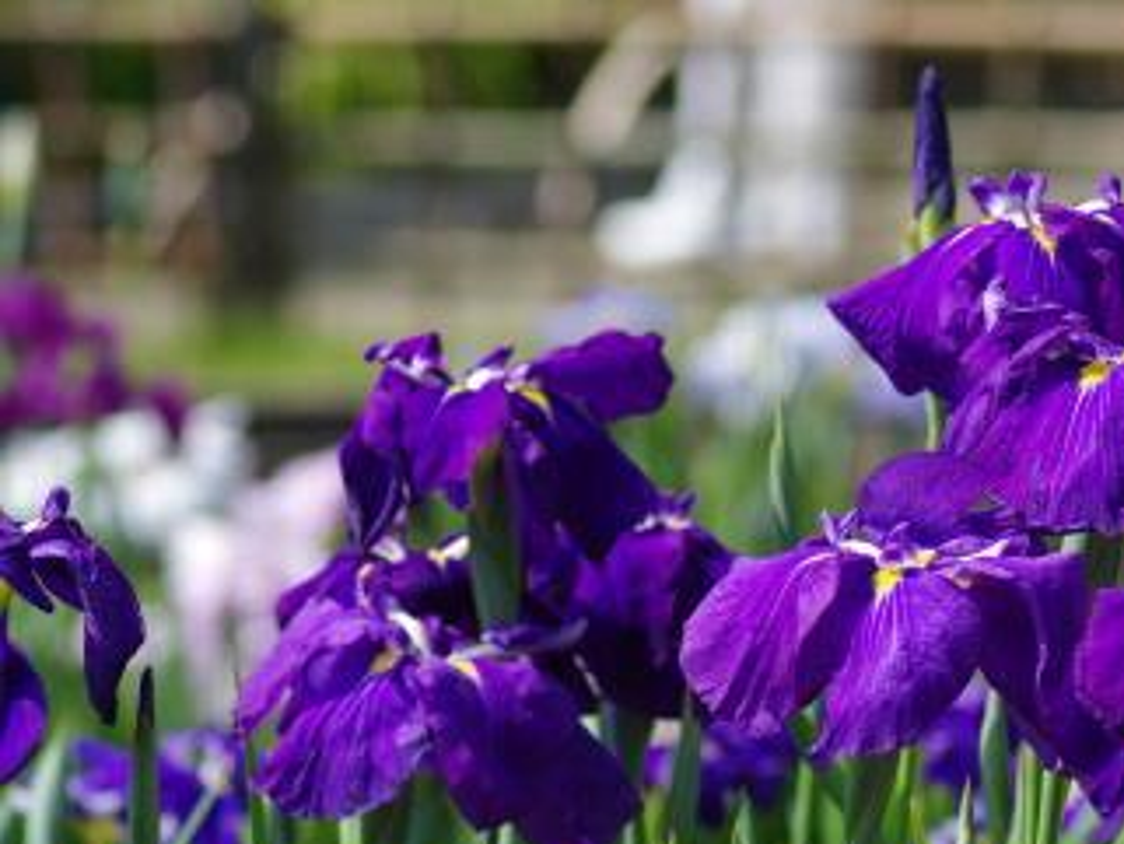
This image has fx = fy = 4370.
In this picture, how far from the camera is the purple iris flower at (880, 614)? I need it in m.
1.6 m.
